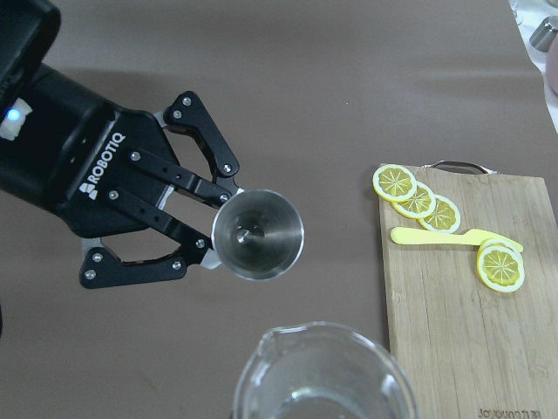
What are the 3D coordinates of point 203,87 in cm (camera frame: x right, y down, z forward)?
(-11.4, -17.9, 60.0)

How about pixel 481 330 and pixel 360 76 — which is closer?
pixel 481 330

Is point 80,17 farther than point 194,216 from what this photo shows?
Yes

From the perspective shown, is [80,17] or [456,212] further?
[80,17]

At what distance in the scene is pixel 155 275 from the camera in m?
0.249

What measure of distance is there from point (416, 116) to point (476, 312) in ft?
0.990

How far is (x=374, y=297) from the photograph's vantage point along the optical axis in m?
0.486

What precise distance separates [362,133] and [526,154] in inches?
9.94

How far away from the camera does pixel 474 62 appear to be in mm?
685

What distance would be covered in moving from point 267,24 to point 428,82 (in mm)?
283

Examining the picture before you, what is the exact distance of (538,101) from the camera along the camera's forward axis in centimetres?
66.0

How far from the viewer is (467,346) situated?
454 mm

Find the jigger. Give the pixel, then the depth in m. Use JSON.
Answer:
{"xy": [259, 234], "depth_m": 0.263}

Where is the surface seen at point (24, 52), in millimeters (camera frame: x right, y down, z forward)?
(-111, -68, 175)

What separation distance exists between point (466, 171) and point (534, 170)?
0.111 m

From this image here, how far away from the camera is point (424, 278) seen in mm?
485

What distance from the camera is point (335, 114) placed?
604 millimetres

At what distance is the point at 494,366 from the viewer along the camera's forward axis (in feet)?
1.469
